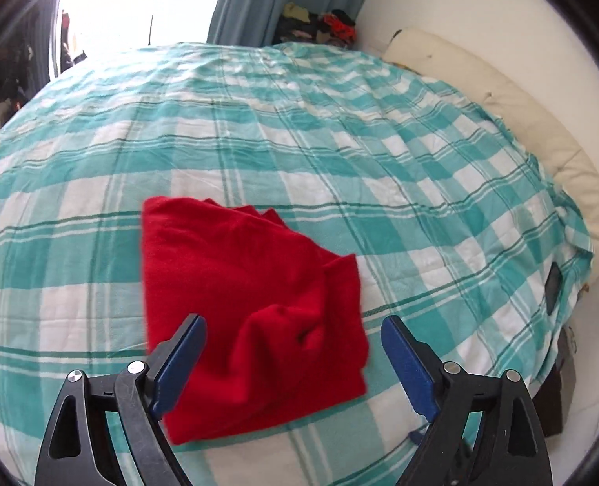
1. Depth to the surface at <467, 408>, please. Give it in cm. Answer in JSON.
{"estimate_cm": 4.6}
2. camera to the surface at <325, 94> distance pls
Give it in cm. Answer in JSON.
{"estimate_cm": 71.5}
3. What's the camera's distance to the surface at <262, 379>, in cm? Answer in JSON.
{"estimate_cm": 17.5}
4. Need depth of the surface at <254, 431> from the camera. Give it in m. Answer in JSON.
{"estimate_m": 0.162}
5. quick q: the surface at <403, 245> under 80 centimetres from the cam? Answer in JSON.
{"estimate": true}
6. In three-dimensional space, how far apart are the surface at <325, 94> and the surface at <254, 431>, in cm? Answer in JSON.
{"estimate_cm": 88.2}
